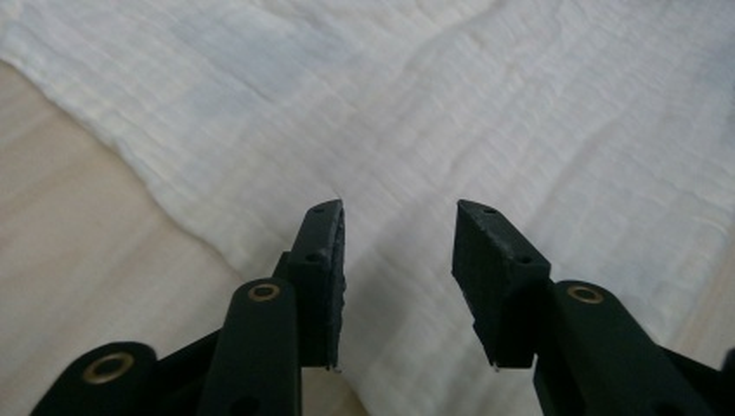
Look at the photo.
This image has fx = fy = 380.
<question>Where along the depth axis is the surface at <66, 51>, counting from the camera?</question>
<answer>6.2 inches</answer>
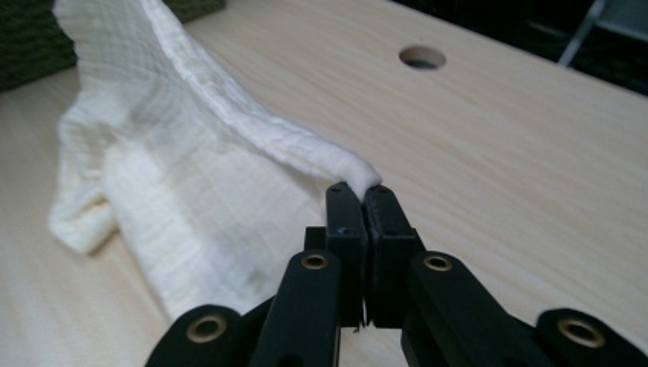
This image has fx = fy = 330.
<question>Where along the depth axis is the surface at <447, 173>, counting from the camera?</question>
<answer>9.6 inches</answer>
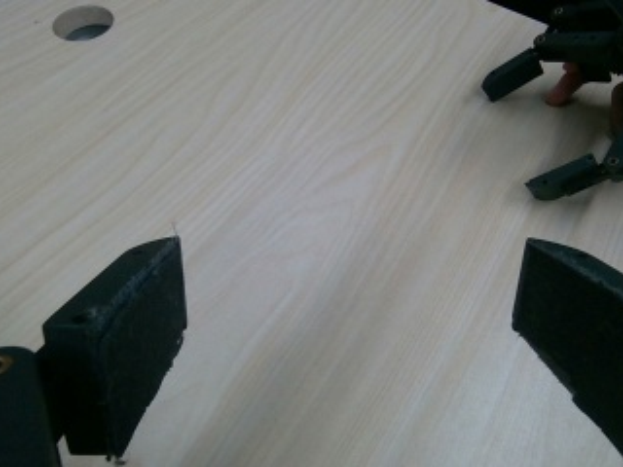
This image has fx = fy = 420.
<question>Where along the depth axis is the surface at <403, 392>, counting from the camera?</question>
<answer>8.6 inches</answer>
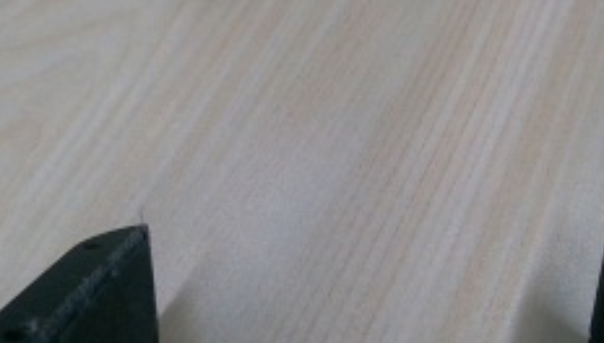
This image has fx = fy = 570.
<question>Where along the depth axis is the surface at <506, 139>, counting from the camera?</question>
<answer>4.9 inches</answer>
